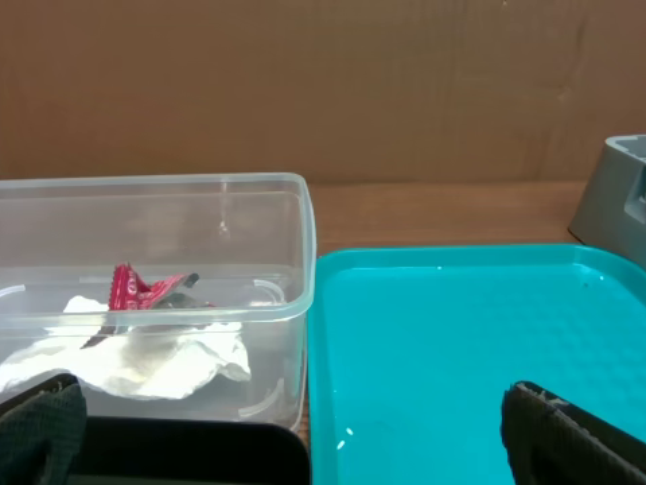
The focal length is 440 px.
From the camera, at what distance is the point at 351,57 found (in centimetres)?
53.1

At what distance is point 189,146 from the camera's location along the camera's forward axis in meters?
0.59

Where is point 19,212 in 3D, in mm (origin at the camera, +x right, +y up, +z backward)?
(-263, 26, -361)

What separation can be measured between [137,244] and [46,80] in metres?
0.32

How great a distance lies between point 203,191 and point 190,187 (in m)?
0.01

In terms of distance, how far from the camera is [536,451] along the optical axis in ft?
0.28

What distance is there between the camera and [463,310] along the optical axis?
0.38 m

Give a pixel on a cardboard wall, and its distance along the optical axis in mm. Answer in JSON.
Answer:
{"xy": [268, 81], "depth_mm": 543}

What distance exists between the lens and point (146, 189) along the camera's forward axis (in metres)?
0.36

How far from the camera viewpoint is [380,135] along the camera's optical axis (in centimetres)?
58.4

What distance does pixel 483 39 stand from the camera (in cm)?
52.9

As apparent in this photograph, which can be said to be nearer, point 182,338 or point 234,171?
point 182,338

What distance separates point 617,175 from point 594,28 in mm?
213

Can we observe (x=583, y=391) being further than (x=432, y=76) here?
No

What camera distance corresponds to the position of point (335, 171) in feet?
2.00

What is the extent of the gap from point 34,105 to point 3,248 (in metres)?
0.28

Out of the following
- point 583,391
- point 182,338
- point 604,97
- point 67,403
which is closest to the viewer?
point 67,403

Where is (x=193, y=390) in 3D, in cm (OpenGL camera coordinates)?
(-8.3, -9.4, -27.4)
